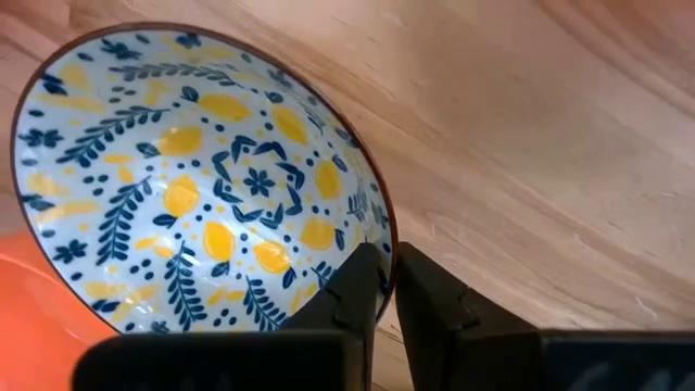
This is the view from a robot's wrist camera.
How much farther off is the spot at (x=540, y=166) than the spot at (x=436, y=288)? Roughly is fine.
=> The spot at (x=540, y=166) sits 6 cm further back.
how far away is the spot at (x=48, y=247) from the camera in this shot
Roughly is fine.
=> Somewhere near 13 cm.
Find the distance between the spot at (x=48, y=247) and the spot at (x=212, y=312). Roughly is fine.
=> About 6 cm apart.
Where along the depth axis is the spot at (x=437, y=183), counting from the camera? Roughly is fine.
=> I'd estimate 14 cm.
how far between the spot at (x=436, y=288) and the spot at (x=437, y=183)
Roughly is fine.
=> 8 cm or so.
